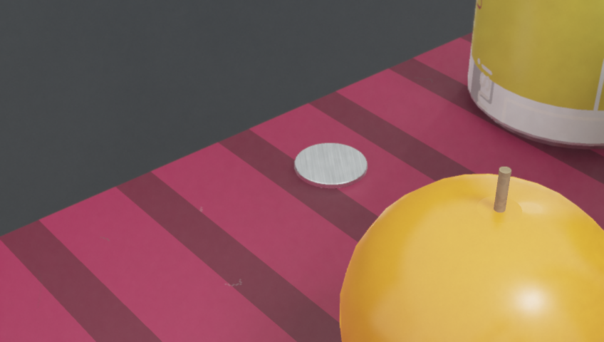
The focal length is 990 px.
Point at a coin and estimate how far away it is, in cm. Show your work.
Pixel: (330, 165)
Opposite edges: (295, 166), (367, 166)
Apparent size = 367 − 295 = 72 px
Real size ≈ 2.4 cm
Depth = focal length × real size ÷ apparent size = 990 × 2.4 ÷ 72 = 33.0 cm
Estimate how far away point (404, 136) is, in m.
0.348
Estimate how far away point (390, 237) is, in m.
0.215
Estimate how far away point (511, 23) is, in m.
0.326
